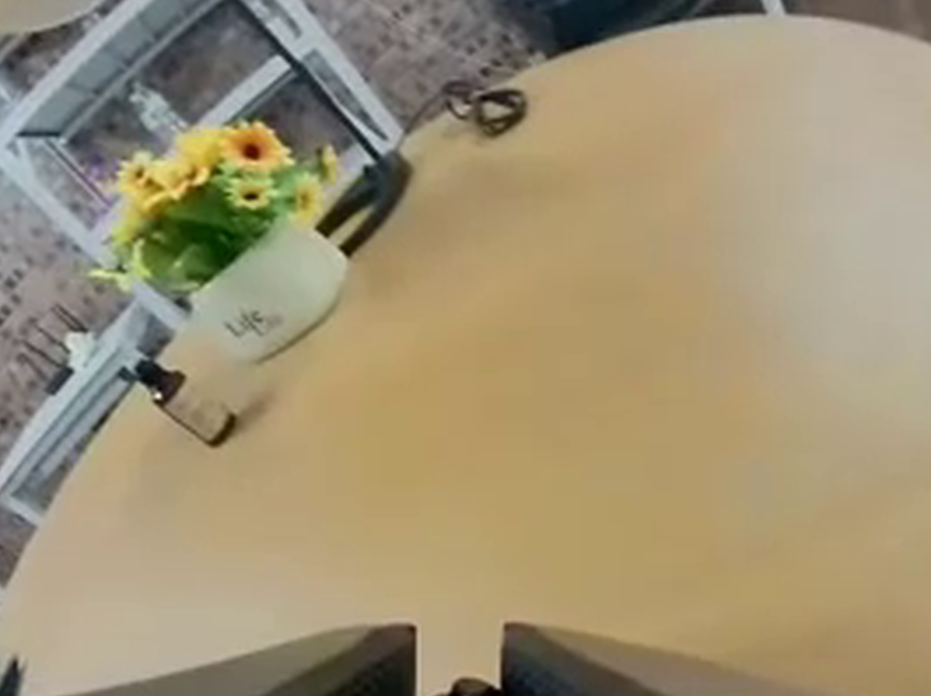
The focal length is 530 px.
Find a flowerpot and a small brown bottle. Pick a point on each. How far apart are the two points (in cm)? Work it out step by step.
Flowerpot: at (278, 292), depth ≈ 39.3 cm
Small brown bottle: at (208, 421), depth ≈ 36.1 cm
Difference in the image plane ≈ 10.6 cm
Depth difference = 39.3 - 36.1 = 3.2 cm
Distance = √(difference in the image plane² + depth difference²) = √(10.6² + 3.2²) = 11.1 cm
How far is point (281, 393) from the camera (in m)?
0.367
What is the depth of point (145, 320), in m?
1.808
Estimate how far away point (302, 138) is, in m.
2.116
